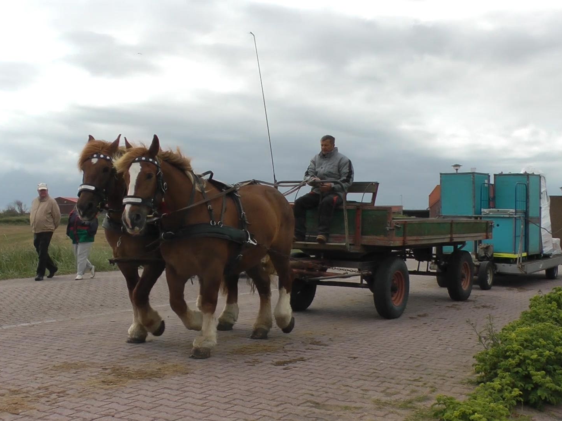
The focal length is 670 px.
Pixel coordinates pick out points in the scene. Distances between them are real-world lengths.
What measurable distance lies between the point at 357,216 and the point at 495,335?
3.12 m

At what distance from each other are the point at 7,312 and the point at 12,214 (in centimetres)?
4152

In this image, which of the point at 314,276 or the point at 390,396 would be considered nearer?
the point at 390,396

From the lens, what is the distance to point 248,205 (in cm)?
705

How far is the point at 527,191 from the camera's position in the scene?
1384cm

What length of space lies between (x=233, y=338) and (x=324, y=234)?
6.94 feet

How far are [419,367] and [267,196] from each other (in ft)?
8.43

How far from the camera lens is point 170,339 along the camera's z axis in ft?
24.3

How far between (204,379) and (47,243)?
8.83m

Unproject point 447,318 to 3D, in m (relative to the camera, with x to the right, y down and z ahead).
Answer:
(2.31, 1.50, 9.30)

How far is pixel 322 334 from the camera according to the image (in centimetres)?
792

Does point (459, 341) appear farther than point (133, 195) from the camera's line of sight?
Yes

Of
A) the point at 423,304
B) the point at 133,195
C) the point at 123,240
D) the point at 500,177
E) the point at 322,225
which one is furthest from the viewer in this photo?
the point at 500,177

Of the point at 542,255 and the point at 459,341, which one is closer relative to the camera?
the point at 459,341

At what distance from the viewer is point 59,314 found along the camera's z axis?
364 inches

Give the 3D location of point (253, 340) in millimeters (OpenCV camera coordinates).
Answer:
(-301, 1440, 7419)

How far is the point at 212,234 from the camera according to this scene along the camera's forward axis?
20.4 ft

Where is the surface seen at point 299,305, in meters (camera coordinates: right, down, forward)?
(0.27, 1.39, 9.84)

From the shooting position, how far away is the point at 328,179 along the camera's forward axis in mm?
8826

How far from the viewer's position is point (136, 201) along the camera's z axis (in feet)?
18.7

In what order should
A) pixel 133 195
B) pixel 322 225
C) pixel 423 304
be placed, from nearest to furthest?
1. pixel 133 195
2. pixel 322 225
3. pixel 423 304

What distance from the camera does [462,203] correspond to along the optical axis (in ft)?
45.6

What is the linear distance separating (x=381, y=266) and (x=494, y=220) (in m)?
5.78
